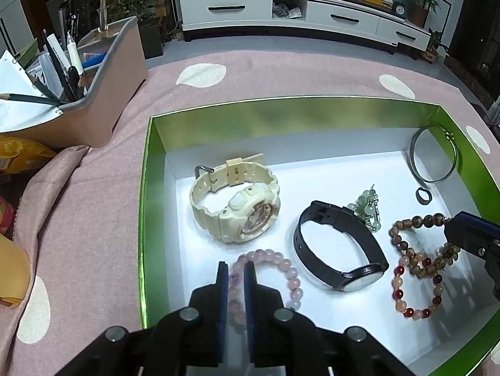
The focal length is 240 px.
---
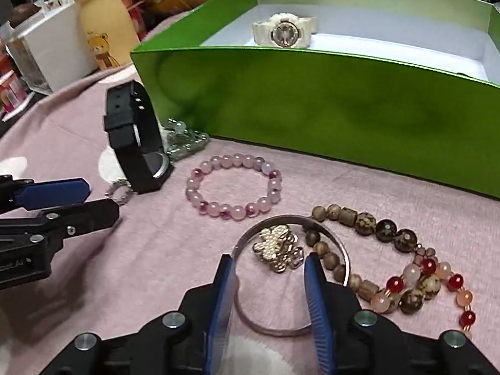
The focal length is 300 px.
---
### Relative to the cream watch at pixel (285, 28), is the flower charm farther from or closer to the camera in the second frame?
closer

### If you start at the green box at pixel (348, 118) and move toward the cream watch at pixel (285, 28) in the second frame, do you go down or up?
up

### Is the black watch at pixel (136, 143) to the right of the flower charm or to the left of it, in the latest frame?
left

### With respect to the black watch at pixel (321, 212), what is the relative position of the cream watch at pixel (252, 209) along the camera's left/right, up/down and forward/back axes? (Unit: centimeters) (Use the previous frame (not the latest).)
left: 5.4 / up: 0.3 / back: 2.7

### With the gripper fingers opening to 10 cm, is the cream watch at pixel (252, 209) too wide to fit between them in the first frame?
no

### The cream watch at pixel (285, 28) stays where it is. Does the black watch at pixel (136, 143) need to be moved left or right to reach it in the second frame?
right

